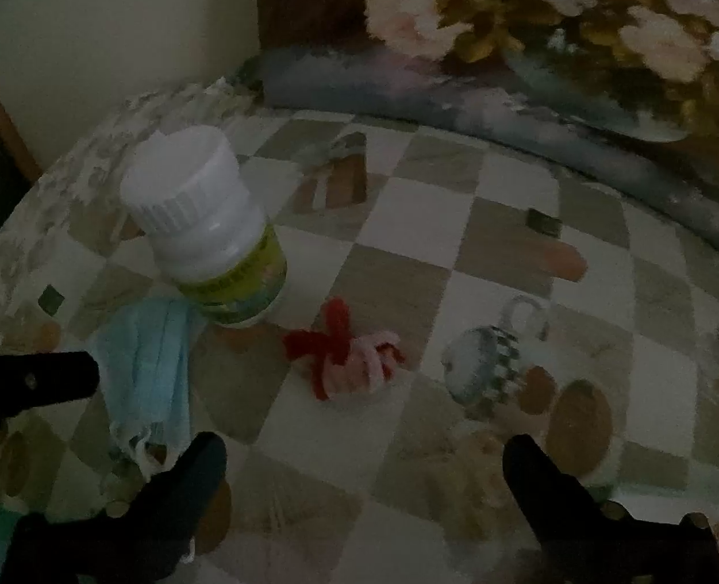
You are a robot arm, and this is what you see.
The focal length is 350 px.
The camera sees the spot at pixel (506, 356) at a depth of 17.3 centimetres.
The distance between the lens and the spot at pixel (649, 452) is 13.2 centimetres.
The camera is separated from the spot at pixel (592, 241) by 20.9 centimetres.
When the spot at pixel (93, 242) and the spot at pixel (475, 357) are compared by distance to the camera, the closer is the spot at pixel (475, 357).
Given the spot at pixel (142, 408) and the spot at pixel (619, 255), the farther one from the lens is the spot at pixel (619, 255).
